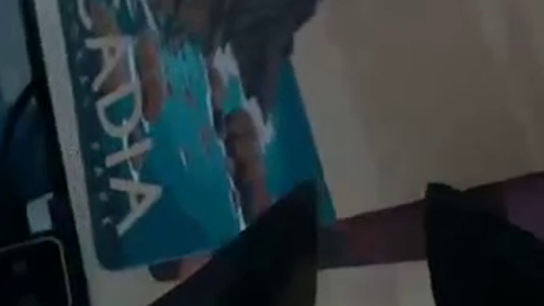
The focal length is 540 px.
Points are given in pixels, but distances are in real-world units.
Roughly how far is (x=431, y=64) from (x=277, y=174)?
0.185 ft

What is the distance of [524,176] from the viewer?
0.392ft

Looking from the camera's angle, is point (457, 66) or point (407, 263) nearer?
point (457, 66)

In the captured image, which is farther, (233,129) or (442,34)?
(233,129)

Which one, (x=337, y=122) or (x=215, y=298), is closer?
(x=215, y=298)

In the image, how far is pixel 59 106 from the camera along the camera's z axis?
1.008ft

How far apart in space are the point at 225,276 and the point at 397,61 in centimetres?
8.6

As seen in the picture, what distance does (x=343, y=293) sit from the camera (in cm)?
19.0

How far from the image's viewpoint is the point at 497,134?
0.121 metres

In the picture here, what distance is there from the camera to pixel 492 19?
11.9cm

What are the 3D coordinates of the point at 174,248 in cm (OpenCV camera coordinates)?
(-3.3, 3.2, 19.4)

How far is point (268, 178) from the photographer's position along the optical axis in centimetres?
16.3

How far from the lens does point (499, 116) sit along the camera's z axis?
0.120m

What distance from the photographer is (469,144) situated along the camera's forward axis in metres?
0.125

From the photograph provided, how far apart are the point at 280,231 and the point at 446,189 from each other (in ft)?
0.113

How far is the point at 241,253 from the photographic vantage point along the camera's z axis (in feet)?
0.241

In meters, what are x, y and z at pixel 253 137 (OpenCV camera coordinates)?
(-0.005, -0.005, 0.167)

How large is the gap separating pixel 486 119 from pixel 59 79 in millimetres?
247

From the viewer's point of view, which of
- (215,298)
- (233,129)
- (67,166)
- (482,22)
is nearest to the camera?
(215,298)

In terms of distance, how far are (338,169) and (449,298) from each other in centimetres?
6.3

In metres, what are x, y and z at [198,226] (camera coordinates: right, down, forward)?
(-0.024, 0.024, 0.186)

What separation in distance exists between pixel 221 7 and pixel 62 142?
171 millimetres

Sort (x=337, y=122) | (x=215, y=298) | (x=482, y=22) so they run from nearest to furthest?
(x=215, y=298), (x=482, y=22), (x=337, y=122)
